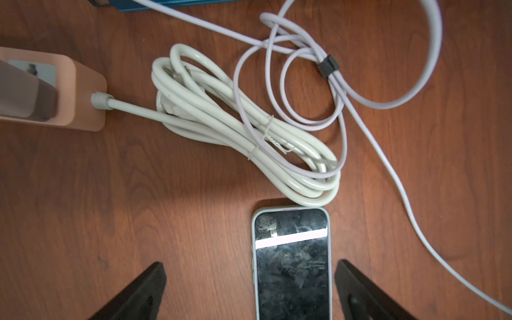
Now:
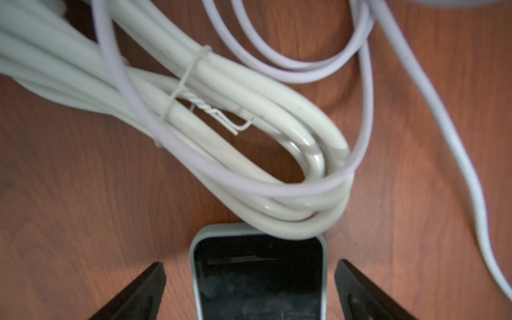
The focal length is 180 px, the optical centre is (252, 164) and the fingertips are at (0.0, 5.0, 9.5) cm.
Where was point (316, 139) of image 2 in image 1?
[321, 156]
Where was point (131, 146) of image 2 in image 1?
[218, 162]
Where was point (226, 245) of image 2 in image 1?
[273, 216]
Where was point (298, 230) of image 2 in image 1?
[315, 201]
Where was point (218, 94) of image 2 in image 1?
[278, 136]
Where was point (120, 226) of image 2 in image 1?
[205, 210]
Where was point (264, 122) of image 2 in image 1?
[297, 149]
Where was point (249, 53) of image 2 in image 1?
[288, 117]
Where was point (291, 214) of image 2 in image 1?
[311, 193]
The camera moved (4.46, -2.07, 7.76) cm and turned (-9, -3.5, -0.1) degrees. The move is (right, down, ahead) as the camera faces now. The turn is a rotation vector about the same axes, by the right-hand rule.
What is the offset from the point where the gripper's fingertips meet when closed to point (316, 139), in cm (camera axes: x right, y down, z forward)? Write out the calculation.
In image 1: (321, 156)
Lens distortion: small
Corrected for the turn = (321, 156) rotated by (9, 3.5, 0.1) degrees = (336, 127)
Disparity in x = 336 - 316 = 20 px
Pixels from centre = 336 - 252 = 84 px
Depth = (focal length × move right - pixels from centre × move ahead) / disparity = (180 × 4.46 - 84 × 7.76) / 20 = (802.8 - 651.84) / 20 = 150.96 / 20 = 7.5 cm
Right of the camera = (x - centre x) × depth / focal length = (316 - 252) × 7.5 / 180 = 2.7 cm
Down from the camera = (y - centre y) × depth / focal length = (139 - 164) × 7.5 / 180 = -1.0 cm
From the fingertips = (right, down, depth) - fingertips = (2.7, -1.0, 7.5) - (0.0, 5.0, 9.5) = (2.7, -6.0, -2.0) cm
If I closed now, would that point be between the fingertips? no
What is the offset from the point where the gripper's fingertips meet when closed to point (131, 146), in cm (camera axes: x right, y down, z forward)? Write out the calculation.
In image 1: (218, 162)
Lens distortion: small
Corrected for the turn = (218, 162) rotated by (9, 3.5, 0.1) degrees = (229, 134)
Disparity in x = 229 - 131 = 98 px
Pixels from centre = 229 - 252 = -23 px
Depth = (focal length × move right - pixels from centre × move ahead) / disparity = (180 × 4.46 - (-23) × 7.76) / 98 = (802.8 - (-178.48)) / 98 = 981.28 / 98 = 10.0 cm
Right of the camera = (x - centre x) × depth / focal length = (131 - 252) × 10.0 / 180 = -6.7 cm
Down from the camera = (y - centre y) × depth / focal length = (146 - 164) × 10.0 / 180 = -1.0 cm
From the fingertips = (right, down, depth) - fingertips = (-6.7, -1.0, 10.0) - (0.0, 5.0, 9.5) = (-6.7, -6.0, 0.5) cm
If I closed now, would that point be between the fingertips? no
